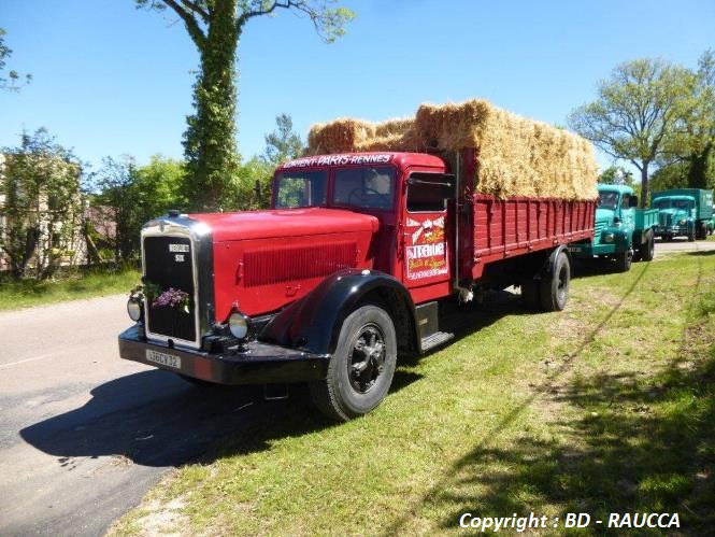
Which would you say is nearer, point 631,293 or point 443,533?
point 443,533

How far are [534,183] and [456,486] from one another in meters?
5.66

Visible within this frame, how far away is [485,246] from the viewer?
631 centimetres

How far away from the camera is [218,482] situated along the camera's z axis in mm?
3534

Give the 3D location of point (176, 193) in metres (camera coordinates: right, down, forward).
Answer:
(-5.62, -2.34, 16.54)

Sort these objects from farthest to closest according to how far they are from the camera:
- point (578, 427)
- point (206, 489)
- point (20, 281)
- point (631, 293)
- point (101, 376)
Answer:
point (20, 281)
point (631, 293)
point (101, 376)
point (578, 427)
point (206, 489)

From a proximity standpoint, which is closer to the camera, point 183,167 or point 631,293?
point 631,293

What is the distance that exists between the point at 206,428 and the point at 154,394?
121cm

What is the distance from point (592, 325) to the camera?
736cm

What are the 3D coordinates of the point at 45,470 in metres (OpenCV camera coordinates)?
(-2.26, 1.46, 3.85)

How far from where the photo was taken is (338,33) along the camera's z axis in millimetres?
19735

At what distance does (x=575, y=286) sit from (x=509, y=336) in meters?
4.78

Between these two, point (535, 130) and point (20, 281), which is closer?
point (535, 130)

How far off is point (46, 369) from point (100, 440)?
2539 mm

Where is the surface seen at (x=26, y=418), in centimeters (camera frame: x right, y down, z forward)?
(-302, 136, 485)

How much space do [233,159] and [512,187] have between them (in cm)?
1063

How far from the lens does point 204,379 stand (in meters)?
3.93

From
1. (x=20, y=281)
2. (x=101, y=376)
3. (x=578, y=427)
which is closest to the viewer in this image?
(x=578, y=427)

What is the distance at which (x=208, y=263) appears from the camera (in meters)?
4.09

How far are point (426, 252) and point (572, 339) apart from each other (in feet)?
8.20

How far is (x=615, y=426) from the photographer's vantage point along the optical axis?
4.03 metres

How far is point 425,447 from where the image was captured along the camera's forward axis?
12.6 ft

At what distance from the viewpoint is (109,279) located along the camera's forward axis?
13272 mm
